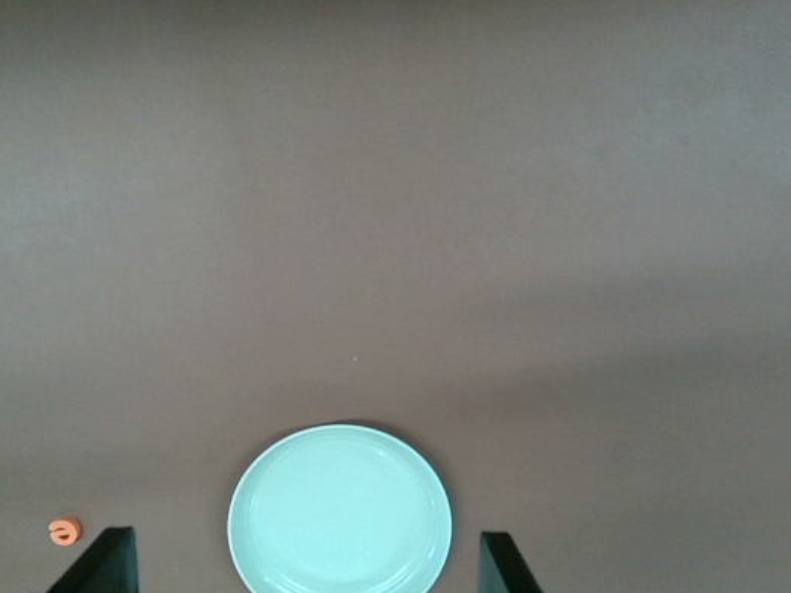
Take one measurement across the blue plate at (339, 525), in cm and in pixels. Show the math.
True span ≈ 19.8 cm
Opposite edges: (228, 527), (451, 527)
Span in the image = 451 - 228 = 223 px
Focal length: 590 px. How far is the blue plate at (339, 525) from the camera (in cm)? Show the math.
Depth = focal length × true span / span in the image = 590 × 19.8 / 223 = 52.4 cm
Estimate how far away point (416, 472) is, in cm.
52.9
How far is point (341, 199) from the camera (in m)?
0.49
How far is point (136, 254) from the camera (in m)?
0.50
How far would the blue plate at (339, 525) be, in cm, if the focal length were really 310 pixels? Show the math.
Depth = focal length × true span / span in the image = 310 × 19.8 / 223 = 27.5 cm
